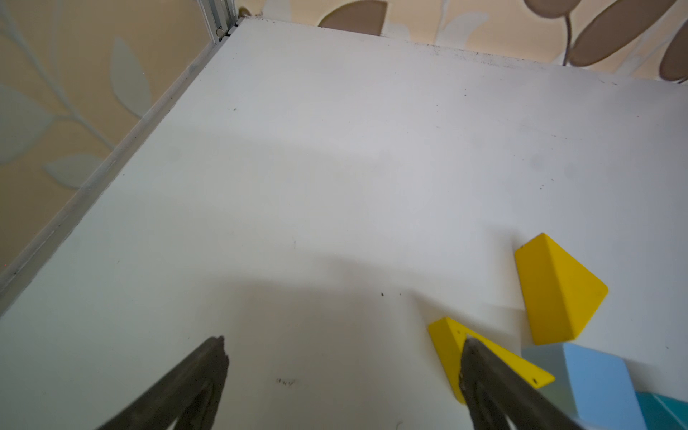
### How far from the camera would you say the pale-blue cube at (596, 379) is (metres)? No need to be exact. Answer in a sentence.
I'd say 0.11 m.

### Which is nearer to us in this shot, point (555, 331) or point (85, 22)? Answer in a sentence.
Point (555, 331) is nearer the lens.

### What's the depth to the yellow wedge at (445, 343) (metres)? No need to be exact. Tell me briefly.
Around 0.13 m.

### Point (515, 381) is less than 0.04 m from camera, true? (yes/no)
No

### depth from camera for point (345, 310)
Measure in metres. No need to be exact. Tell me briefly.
Roughly 0.15 m.

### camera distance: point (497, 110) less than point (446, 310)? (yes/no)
No

